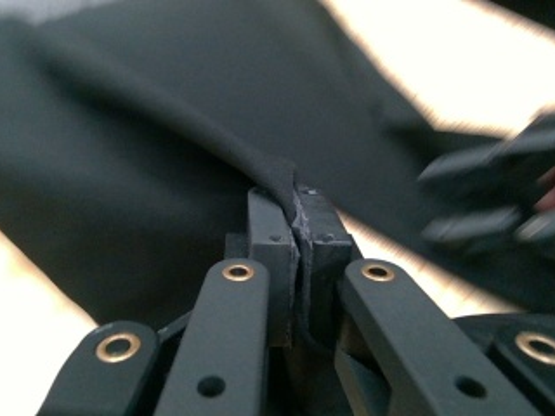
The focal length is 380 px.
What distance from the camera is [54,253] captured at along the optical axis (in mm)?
184

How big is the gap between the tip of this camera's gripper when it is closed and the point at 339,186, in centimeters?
15.2

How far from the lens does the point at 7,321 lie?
0.556ft

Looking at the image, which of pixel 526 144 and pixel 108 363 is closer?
pixel 108 363

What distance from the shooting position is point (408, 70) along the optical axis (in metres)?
0.352

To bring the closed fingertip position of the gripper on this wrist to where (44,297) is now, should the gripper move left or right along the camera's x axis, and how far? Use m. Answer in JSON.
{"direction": "left", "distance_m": 0.118}

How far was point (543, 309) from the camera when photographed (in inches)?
8.90

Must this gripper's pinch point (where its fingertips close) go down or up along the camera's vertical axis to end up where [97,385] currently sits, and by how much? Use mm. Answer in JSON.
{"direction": "down", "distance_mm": 22}

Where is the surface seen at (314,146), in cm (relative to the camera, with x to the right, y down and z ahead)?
(2.6, -4.4, 27.0)

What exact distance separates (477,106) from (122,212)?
304 millimetres

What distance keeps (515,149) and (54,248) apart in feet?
0.841

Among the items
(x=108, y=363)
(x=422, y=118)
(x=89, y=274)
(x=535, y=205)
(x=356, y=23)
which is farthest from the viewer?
(x=356, y=23)

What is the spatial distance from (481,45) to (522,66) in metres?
0.044

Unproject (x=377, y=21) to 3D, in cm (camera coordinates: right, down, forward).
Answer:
(10.2, -19.2, 39.6)

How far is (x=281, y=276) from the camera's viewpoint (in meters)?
0.086

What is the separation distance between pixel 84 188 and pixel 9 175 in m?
0.038

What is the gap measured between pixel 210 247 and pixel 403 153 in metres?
0.167

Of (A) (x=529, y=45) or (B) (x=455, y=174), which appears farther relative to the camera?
(A) (x=529, y=45)

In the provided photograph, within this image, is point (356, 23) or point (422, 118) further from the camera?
point (356, 23)

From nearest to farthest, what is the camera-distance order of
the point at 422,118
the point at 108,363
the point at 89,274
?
the point at 108,363 < the point at 89,274 < the point at 422,118

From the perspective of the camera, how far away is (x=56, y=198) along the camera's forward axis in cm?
17.9

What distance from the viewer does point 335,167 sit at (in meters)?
0.266

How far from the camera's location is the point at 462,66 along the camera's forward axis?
0.369m

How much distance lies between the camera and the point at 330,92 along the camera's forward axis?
29.1cm

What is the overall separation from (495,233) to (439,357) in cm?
19.0

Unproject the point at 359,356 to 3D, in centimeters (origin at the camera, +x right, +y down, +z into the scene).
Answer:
(1.6, 2.9, 7.4)

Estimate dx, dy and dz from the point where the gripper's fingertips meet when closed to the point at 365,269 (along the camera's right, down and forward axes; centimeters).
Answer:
(1.7, 1.0, -3.4)
